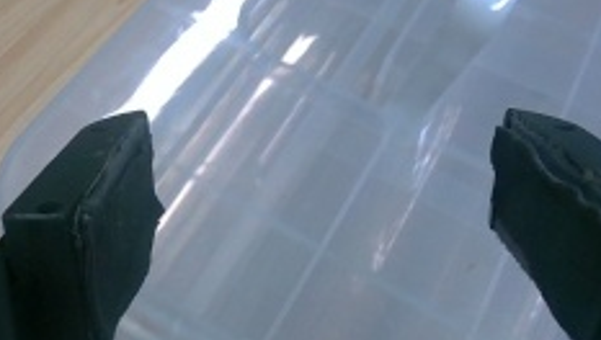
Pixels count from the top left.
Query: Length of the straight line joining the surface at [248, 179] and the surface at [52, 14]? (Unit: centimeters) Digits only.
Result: 20.2
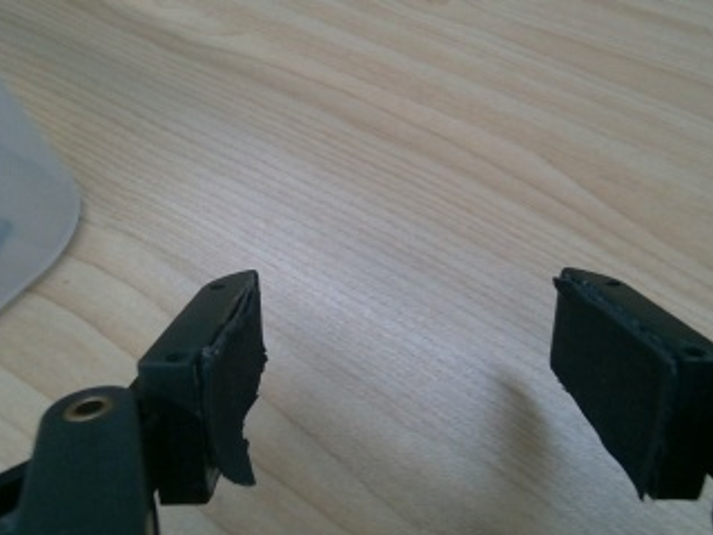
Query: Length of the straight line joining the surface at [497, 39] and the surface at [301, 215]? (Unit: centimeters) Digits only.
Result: 11.2
